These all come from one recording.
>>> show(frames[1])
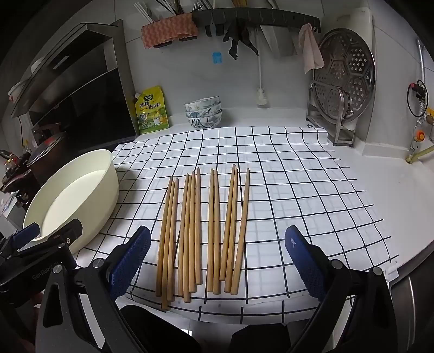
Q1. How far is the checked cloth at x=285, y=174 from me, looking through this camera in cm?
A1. About 31.4 cm.

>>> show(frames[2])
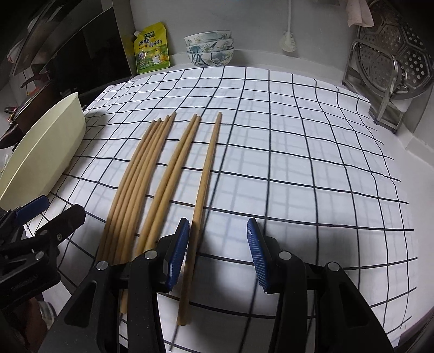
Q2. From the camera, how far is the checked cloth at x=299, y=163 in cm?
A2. About 16.0 cm.

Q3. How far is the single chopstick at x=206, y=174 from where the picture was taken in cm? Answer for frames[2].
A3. About 15.6 cm.

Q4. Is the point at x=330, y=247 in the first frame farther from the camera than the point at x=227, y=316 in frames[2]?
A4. Yes.

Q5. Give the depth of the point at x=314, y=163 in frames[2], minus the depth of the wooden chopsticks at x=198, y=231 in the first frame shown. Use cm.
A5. -7.5 cm.

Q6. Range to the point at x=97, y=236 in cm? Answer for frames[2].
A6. About 12.6 cm.

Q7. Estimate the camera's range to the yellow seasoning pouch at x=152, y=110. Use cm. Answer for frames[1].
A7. About 55.9 cm.

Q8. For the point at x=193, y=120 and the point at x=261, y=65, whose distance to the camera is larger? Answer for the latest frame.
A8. The point at x=261, y=65.

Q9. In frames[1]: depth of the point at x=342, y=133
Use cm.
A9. About 39.3 cm.

